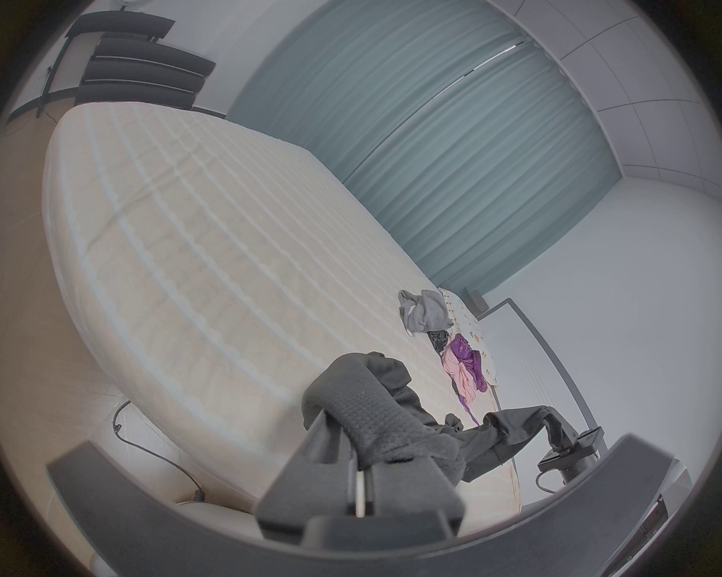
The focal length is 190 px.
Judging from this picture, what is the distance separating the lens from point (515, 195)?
1.303 metres

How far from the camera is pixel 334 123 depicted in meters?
1.363

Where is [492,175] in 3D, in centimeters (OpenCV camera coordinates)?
(110.4, -93.8, 128.8)

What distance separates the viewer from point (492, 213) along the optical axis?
1424 mm

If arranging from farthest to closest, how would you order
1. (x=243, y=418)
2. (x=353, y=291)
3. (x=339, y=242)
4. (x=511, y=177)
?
(x=511, y=177), (x=339, y=242), (x=353, y=291), (x=243, y=418)

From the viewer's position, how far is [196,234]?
24.5 cm

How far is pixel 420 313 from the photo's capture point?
61.4cm

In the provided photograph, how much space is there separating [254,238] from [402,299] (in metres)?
0.534

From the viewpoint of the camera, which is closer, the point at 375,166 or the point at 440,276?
the point at 375,166

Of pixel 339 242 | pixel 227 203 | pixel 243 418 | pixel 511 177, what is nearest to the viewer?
pixel 243 418

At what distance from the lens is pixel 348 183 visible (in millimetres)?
1583

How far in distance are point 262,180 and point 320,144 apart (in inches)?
53.99

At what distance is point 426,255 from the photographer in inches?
67.89

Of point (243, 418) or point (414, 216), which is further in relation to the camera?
point (414, 216)

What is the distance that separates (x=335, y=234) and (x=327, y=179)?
648 millimetres

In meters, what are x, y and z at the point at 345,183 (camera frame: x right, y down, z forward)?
(-0.128, -0.927, 1.585)

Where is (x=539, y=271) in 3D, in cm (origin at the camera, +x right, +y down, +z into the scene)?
(157.9, -15.1, 134.0)

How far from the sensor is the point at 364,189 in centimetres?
158.3

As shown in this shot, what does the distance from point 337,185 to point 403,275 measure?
2.334 feet

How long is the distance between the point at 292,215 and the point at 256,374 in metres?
0.429

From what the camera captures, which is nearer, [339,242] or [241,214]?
[241,214]

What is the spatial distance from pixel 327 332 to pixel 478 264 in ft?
5.819

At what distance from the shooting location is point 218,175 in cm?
35.3
